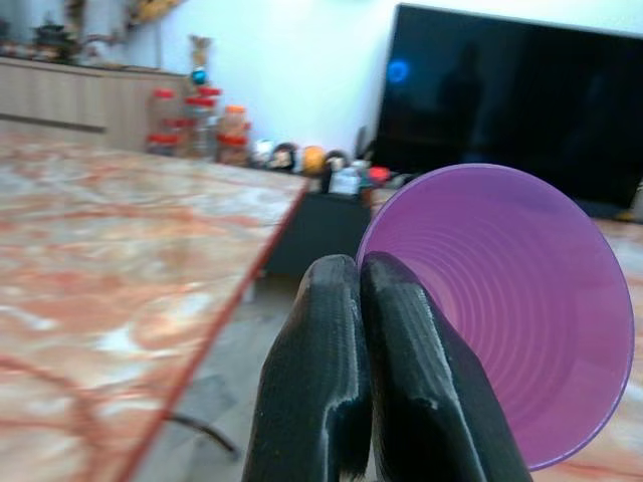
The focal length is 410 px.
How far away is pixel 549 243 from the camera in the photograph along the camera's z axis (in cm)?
12.1

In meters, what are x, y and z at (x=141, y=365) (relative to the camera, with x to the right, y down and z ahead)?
(-0.136, 0.095, 0.302)

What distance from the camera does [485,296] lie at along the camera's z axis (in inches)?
5.54

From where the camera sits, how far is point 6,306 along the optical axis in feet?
1.145

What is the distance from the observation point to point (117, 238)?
50.7cm

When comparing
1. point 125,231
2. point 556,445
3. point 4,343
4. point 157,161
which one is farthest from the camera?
point 157,161

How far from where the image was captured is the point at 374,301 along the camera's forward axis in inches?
2.97

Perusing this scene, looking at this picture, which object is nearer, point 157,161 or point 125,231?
point 125,231

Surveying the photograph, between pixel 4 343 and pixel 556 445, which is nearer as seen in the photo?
pixel 556 445

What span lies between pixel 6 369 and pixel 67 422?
76 mm

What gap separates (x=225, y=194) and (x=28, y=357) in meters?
0.496

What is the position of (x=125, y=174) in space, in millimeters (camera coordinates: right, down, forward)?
(-404, -131, 823)

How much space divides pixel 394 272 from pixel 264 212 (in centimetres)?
60.6

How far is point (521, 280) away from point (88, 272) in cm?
42.4

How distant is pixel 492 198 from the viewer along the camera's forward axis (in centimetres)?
12.1

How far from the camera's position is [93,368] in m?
0.292

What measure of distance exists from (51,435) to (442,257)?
0.814ft

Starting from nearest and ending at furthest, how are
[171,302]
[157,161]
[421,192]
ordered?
1. [421,192]
2. [171,302]
3. [157,161]

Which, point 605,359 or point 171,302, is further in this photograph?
point 171,302

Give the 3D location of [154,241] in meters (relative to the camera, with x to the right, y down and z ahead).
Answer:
(-0.214, 0.004, 0.511)

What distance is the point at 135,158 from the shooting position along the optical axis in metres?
0.940

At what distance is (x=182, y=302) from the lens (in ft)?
1.273
